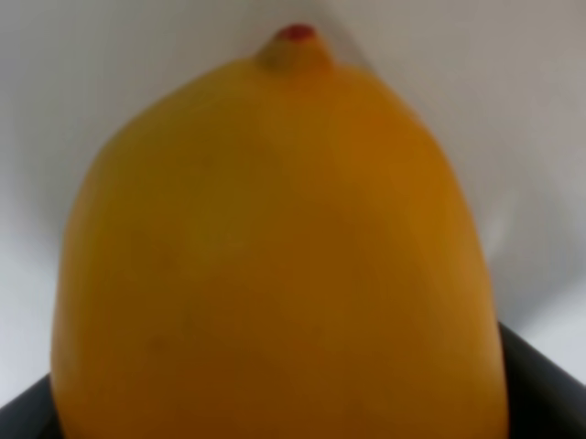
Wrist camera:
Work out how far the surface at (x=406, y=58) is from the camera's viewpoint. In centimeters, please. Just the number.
9.3

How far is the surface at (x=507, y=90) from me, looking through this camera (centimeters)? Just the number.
9.4

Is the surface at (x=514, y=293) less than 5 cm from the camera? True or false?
False.

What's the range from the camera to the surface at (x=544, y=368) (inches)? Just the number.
3.8

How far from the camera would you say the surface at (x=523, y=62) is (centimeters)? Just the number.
9.2

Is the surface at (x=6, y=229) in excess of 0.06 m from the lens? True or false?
True.

